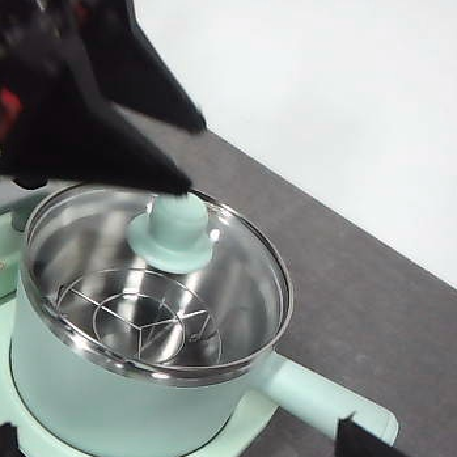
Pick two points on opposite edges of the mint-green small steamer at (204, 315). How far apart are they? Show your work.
Actual span: about 14.8 cm
Edge pixels: (204, 195), (204, 444)
Span in pixels = 444 - 195 = 249 px
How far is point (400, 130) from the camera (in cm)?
64.1
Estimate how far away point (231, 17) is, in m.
0.704
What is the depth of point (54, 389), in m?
0.318
